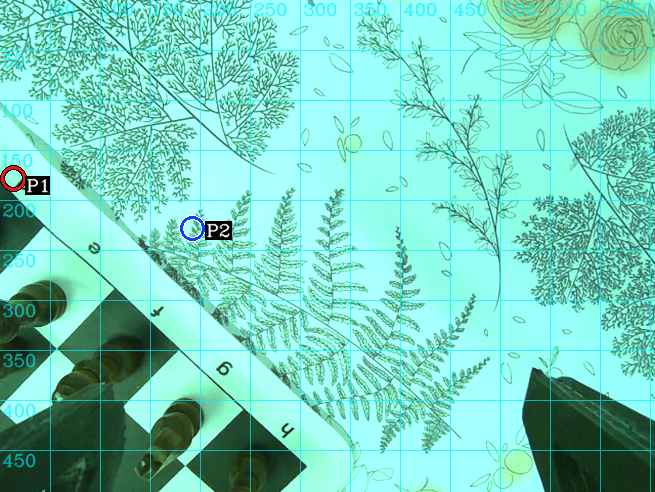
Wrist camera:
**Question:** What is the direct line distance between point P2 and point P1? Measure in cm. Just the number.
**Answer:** 7.5

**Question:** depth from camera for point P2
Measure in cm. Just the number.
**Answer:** 18.1

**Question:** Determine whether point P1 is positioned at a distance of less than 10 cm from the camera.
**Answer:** no

